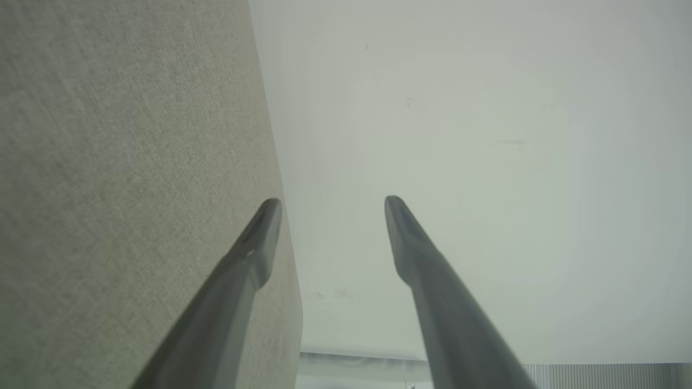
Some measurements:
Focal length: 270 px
Question: Could you tell me how far apart the pale wall seen at (486, 135) and the point at (100, 125) really are? Use a full sentence.
Answer: The real-world distance between the pale wall seen at (486, 135) and the point at (100, 125) is approximately 65.6 cm.

Question: Is the pale wall seen at (486, 135) more distant from the camera than 30 cm? Reply YES or NO.
Answer: YES

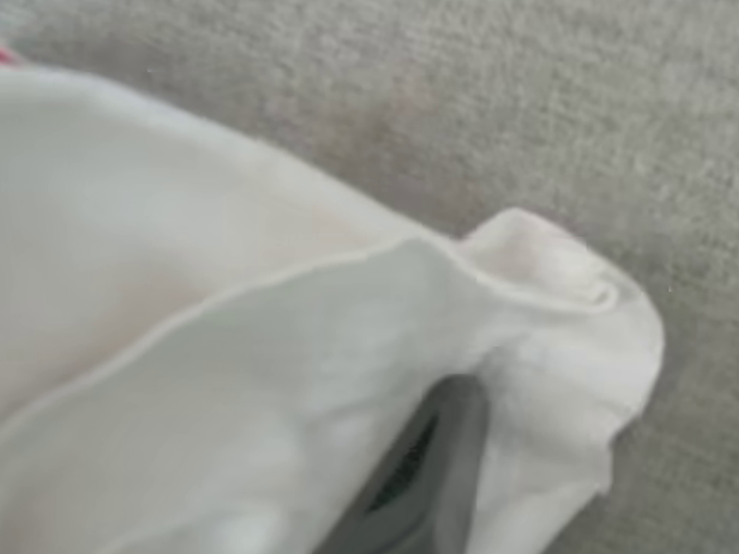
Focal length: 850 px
Question: Could you tell me how far apart the point at (348, 48) and the point at (712, 7) really are? Use a full sentence.
Answer: The real-world distance between the point at (348, 48) and the point at (712, 7) is approximately 4.6 cm.

Question: Is the point at (712, 7) more distant from the camera than 5 cm? Reply YES or NO.
Answer: YES

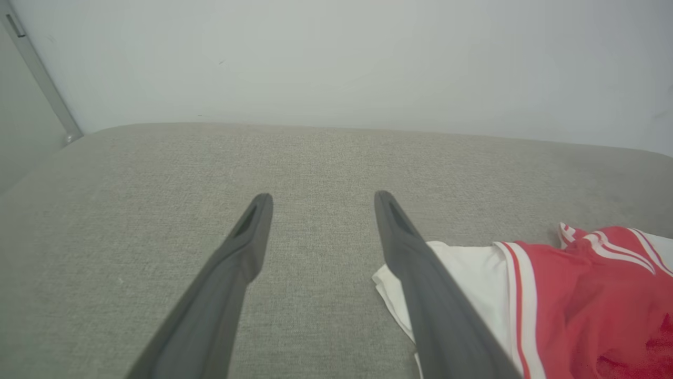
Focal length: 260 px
Question: Could you tell me how far apart the pale wall seen at (336, 58) and the point at (60, 233) really are? Use a full sentence.
Answer: The real-world distance between the pale wall seen at (336, 58) and the point at (60, 233) is approximately 45.2 cm.

Question: Is the point at (472, 260) more distant from the camera than 9 cm? Reply YES or NO.
Answer: YES

